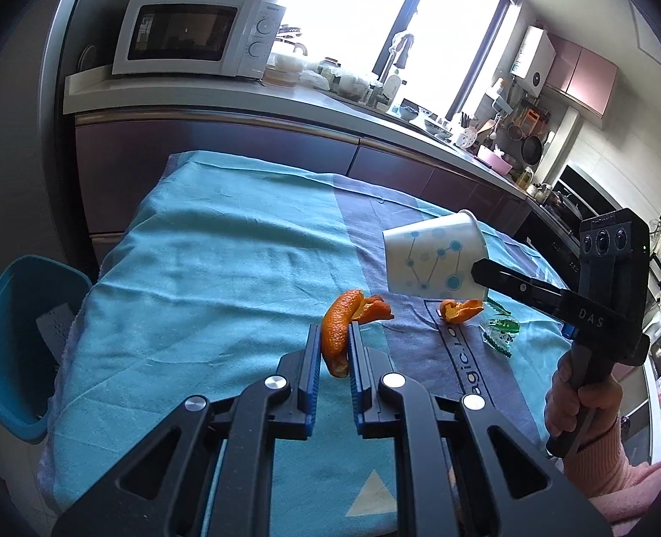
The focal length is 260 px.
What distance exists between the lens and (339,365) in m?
0.11

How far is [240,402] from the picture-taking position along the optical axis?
67 mm

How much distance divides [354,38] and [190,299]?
4.466ft

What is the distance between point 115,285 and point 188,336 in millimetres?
75

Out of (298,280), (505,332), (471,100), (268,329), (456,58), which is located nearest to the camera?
(268,329)

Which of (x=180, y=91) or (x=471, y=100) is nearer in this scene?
(x=180, y=91)

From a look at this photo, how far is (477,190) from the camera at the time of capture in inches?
40.73

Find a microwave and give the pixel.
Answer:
[193,35]

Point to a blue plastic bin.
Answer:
(26, 329)

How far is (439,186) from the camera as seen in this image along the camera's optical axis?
89.4 cm

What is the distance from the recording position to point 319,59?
0.89 meters

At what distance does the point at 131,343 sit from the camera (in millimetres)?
128

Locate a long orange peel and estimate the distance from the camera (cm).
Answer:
[339,325], 12.5 cm

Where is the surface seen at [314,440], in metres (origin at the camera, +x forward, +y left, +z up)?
(0.135, 0.010, -0.104)

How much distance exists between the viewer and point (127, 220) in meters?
0.50

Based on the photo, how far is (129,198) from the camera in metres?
0.46

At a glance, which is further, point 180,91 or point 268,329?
point 180,91

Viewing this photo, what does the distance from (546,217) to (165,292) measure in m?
1.82

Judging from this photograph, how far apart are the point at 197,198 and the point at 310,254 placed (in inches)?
5.62

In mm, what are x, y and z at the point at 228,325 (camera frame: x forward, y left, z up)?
(170, 71, -40)

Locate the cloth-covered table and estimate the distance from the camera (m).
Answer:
[209,278], 0.193 m
